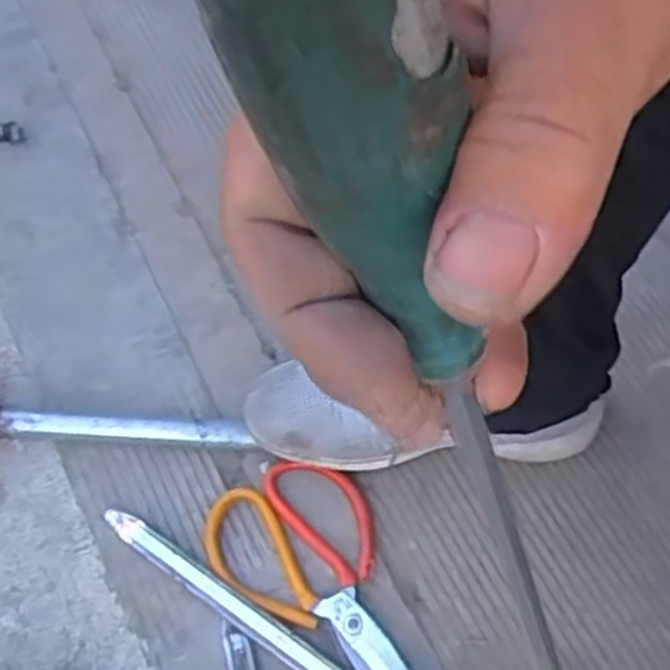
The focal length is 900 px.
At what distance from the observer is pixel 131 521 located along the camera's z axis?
1.989ft

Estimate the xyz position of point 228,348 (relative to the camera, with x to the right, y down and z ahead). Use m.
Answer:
(-0.081, 0.011, 0.683)

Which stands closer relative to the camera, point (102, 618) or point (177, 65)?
point (102, 618)

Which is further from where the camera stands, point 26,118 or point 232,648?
point 26,118

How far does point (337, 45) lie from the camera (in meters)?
0.114

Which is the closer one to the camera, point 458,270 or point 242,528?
point 458,270

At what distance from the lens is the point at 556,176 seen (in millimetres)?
126

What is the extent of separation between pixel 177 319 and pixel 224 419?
100 mm

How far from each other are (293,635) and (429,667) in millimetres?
89

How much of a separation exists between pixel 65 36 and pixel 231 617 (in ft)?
1.897

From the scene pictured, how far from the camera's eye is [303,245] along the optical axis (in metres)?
0.161

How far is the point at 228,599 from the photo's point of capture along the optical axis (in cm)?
57.5

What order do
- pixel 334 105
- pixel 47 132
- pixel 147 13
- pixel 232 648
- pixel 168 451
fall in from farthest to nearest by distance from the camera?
pixel 147 13 → pixel 47 132 → pixel 168 451 → pixel 232 648 → pixel 334 105

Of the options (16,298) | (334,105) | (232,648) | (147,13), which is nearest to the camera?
(334,105)

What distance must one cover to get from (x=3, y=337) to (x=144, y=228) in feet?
0.470

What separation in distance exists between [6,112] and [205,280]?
0.272 m

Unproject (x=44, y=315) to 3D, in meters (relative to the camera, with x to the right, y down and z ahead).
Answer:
(-0.226, -0.015, 0.703)

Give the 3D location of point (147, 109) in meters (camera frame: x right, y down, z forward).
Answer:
(-0.170, -0.203, 0.824)

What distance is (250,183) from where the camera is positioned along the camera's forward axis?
0.159 m

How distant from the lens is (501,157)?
0.128m

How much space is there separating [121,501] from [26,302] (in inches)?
7.43

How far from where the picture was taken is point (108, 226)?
75.0cm

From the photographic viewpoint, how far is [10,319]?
0.700 m
